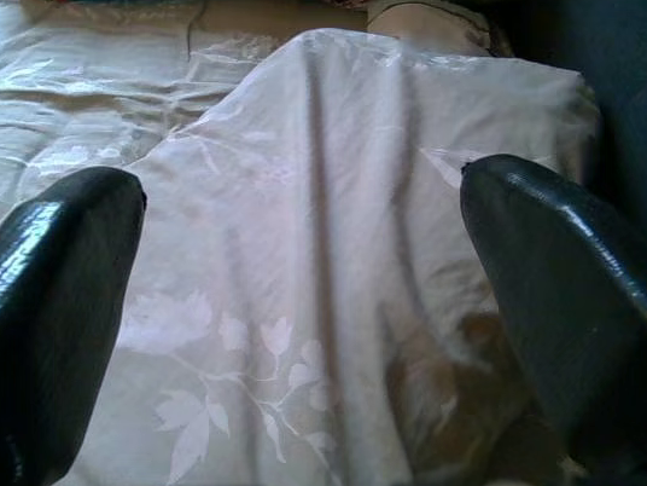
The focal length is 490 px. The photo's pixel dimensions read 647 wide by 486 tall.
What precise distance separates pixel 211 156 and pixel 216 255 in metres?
0.12

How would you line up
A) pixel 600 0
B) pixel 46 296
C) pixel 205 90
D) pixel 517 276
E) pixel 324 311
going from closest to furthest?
pixel 46 296, pixel 517 276, pixel 324 311, pixel 600 0, pixel 205 90

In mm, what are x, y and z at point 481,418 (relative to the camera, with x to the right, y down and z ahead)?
(86, 97, 272)

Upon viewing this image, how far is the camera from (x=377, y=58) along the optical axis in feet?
1.60

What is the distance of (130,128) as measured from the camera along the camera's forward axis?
59.2cm

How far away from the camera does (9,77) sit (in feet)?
2.15

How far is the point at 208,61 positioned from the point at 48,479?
0.70m

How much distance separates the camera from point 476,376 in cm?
27.4

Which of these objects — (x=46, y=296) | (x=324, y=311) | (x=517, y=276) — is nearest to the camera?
(x=46, y=296)

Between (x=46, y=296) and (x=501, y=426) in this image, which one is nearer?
(x=46, y=296)

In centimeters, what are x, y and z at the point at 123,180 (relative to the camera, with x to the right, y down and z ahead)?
(-3.7, -1.2, 8.8)

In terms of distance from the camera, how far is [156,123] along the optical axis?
0.60 metres

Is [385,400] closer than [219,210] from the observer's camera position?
Yes

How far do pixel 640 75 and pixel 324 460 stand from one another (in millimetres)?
416

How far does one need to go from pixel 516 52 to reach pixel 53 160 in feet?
2.11

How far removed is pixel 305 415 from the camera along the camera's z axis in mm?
231

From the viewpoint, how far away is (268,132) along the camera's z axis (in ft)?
1.37

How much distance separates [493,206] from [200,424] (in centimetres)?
19.7

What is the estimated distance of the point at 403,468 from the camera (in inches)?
8.71

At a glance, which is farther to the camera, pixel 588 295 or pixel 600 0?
pixel 600 0

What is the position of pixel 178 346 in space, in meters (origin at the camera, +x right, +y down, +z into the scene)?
(-0.082, 0.058, 0.271)

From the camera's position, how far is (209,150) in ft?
1.34

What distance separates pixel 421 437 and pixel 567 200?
196 mm
